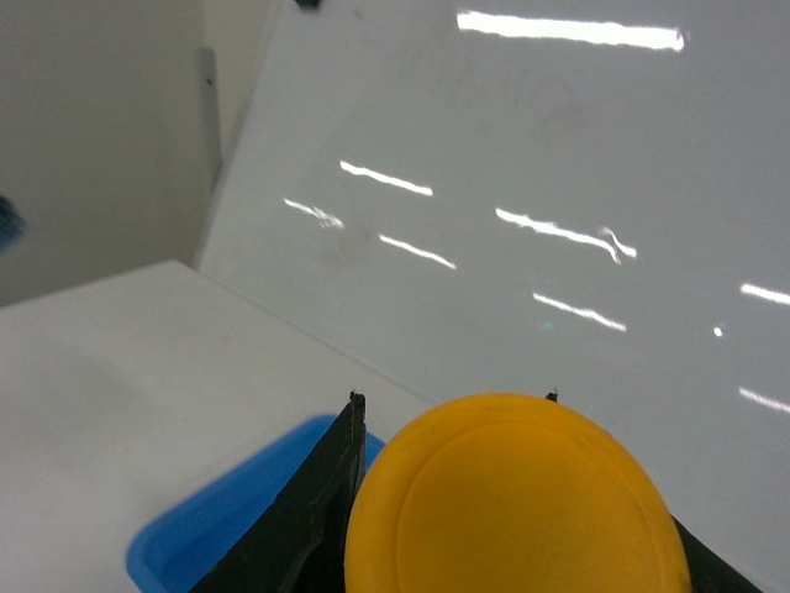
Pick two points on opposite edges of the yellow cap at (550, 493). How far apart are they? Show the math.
Actual size ~ 4.0 cm
Edge pixels: (358, 493), (658, 493)
Size in the image = 658 - 358 = 300 px
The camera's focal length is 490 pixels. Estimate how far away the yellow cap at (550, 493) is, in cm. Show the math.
Depth = focal length * actual size / size in the image = 490 * 4.0 / 300 = 6.5 cm
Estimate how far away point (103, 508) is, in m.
0.492
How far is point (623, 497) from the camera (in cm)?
6.4
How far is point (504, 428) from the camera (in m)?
0.069
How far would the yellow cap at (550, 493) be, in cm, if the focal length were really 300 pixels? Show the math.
Depth = focal length * actual size / size in the image = 300 * 4.0 / 300 = 4.0 cm
